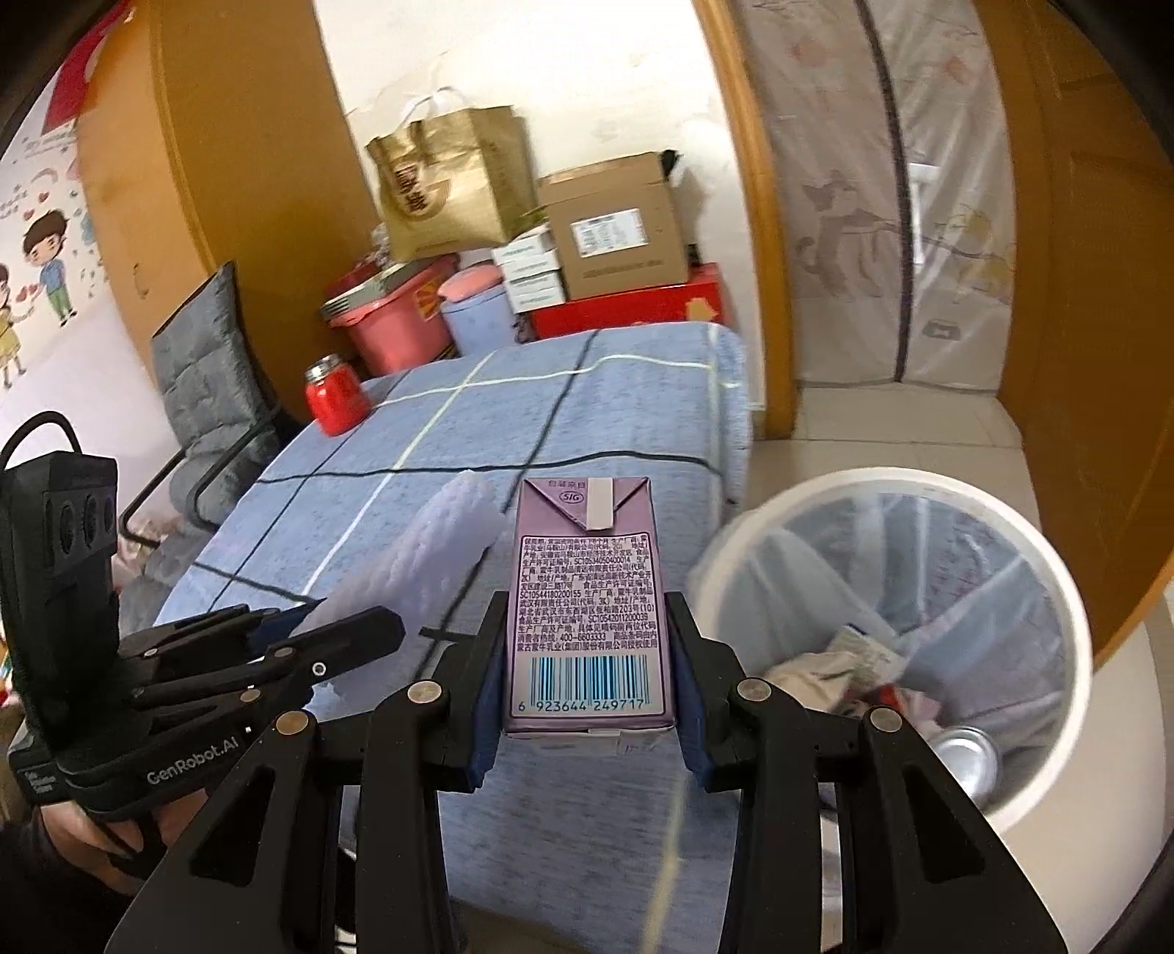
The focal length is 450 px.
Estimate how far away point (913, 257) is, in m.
0.87
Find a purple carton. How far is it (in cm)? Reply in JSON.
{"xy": [588, 603], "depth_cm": 10.1}
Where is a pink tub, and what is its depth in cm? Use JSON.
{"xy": [397, 323], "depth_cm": 89.5}
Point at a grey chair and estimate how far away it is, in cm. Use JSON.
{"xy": [202, 383], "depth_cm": 59.7}
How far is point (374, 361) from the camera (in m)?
0.96
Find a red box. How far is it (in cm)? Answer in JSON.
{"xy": [629, 304], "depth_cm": 83.4}
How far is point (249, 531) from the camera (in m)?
0.44
